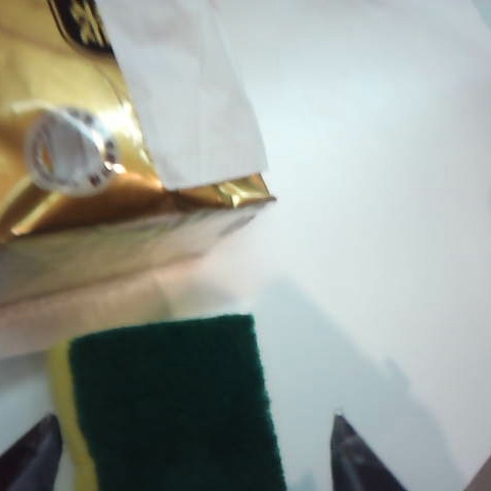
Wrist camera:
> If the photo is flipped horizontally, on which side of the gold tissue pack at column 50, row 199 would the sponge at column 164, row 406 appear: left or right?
Left
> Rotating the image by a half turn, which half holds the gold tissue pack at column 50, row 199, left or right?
Right
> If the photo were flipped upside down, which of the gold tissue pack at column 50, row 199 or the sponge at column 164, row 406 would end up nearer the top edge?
The sponge
